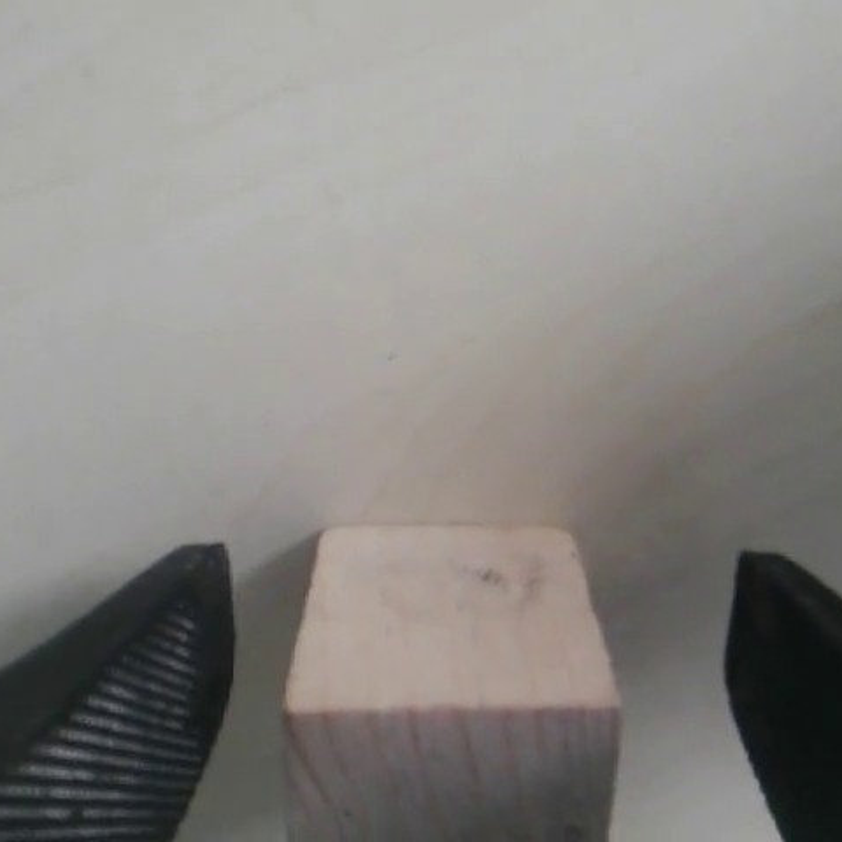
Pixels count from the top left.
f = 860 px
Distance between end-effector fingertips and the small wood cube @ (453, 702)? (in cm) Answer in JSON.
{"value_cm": 2.2}

